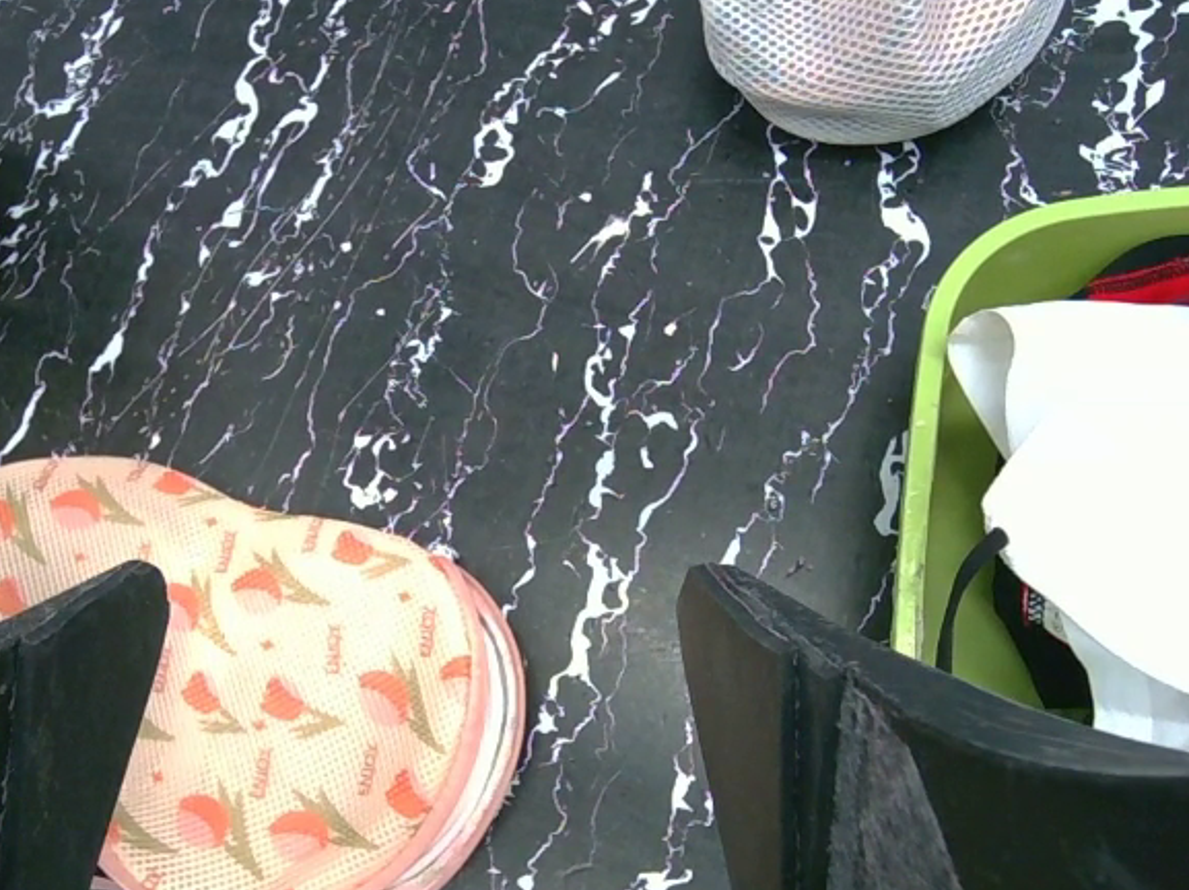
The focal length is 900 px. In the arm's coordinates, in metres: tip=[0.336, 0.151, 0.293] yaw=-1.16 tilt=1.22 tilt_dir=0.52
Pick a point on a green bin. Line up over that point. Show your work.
Green bin: at (1047, 250)
Going straight down, the gripper lands at: (606, 704)
Gap right in the picture ≈ 0.188 m
Gap up in the picture ≈ 0.158 m
Picture right, in the arm's axes = (cos(yaw), sin(yaw)) = (cos(-1.16), sin(-1.16)) = (0.399, -0.917)
Picture up, in the arm's axes = (-sin(yaw), cos(yaw)) = (0.917, 0.399)
Move = gap right · picture right + gap up · picture up = 0.188 · (0.399, -0.917) + 0.158 · (0.917, 0.399) = (0.220, -0.109) m
Target = tip + move = (0.336, 0.151) + (0.220, -0.109) = (0.556, 0.042) m
Distance to move = √(0.220² + (-0.109)²) = 0.246 m
Lined up before moving (within 0.02 m)? 0.246 ≥ 0.02, so no
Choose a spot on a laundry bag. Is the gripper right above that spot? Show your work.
Laundry bag: at (864, 56)
Going straight down, the gripper lands at: (606, 704)
Gap right in the picture ≈ 0.138 m
Gap up in the picture ≈ 0.267 m
Picture right, in the arm's axes = (cos(yaw), sin(yaw)) = (cos(-1.16), sin(-1.16)) = (0.399, -0.917)
Picture up, in the arm's axes = (-sin(yaw), cos(yaw)) = (0.917, 0.399)
Move = gap right · picture right + gap up · picture up = 0.138 · (0.399, -0.917) + 0.267 · (0.917, 0.399) = (0.300, -0.020) m
Target = tip + move = (0.336, 0.151) + (0.300, -0.020) = (0.636, 0.131) m
Distance to move = √(0.300² + (-0.020)²) = 0.301 m
Lined up (within 0.02 m)? 0.301 ≥ 0.02, so no
